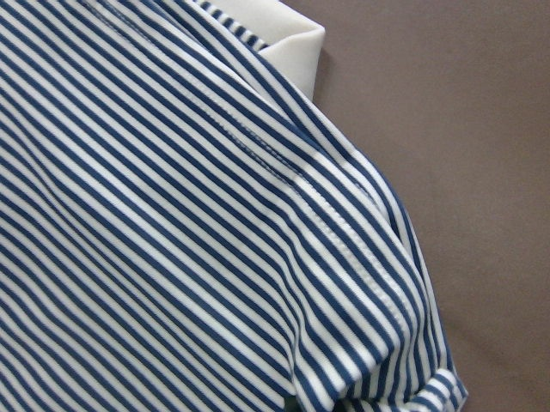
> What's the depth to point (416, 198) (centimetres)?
17.2 centimetres
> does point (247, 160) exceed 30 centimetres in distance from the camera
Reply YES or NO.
NO
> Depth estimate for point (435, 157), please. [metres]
0.173 metres
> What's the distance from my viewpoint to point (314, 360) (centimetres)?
14.4 centimetres
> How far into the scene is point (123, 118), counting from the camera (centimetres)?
17.5 centimetres
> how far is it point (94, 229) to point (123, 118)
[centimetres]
5.0 centimetres
